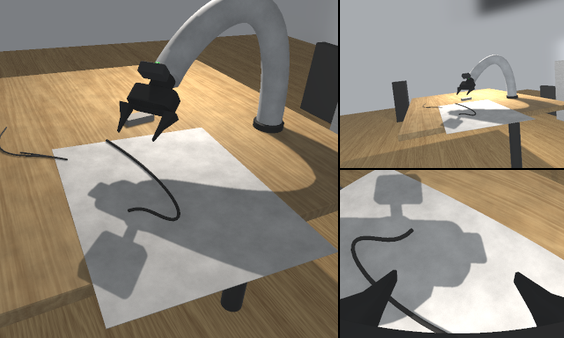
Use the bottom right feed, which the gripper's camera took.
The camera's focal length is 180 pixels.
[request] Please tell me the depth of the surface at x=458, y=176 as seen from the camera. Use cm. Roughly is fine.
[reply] Estimated at 37 cm.
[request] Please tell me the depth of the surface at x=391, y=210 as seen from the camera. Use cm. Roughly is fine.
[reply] Estimated at 30 cm.
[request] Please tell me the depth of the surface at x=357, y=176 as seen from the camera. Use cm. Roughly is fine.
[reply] Estimated at 180 cm.
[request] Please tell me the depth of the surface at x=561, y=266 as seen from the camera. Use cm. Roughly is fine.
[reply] Estimated at 24 cm.
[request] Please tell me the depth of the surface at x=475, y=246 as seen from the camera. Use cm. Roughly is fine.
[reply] Estimated at 26 cm.
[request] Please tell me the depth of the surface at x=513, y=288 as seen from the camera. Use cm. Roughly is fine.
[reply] Estimated at 23 cm.
